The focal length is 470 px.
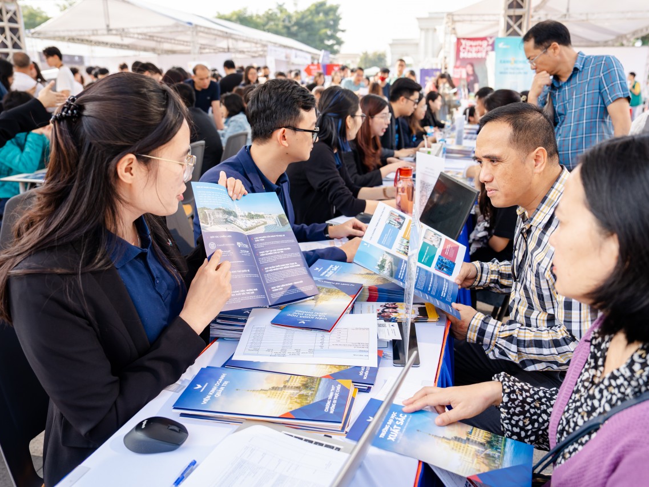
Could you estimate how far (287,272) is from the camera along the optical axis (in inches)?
58.1

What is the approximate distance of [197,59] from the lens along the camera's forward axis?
15.2 meters

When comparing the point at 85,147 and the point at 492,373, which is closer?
the point at 85,147

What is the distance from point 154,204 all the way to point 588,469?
1031mm

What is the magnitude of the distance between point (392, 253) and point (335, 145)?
1809 millimetres

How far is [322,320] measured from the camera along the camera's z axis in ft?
4.40

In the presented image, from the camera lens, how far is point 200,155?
3.99 metres

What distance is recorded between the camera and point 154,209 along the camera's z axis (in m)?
1.17

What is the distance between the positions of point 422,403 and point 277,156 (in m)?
1.41

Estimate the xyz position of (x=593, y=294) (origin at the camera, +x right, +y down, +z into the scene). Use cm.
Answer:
(43, 8, 75)

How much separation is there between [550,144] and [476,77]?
10.2 meters

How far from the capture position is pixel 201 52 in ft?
80.1

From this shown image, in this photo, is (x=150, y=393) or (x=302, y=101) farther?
(x=302, y=101)

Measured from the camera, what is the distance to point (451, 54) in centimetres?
1298

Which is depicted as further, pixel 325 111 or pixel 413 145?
pixel 413 145

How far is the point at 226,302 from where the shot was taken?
1289mm

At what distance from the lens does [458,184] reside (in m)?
2.31

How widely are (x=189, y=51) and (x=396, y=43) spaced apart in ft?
126

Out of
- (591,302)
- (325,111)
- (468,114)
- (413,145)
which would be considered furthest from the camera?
(468,114)

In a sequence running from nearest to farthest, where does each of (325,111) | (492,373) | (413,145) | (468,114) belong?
(492,373)
(325,111)
(413,145)
(468,114)

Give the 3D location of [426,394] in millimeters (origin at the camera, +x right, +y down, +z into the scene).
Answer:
(227, 336, 1040)

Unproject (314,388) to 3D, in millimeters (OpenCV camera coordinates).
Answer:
(-22, 326, 1060)

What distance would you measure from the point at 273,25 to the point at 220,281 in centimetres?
5065
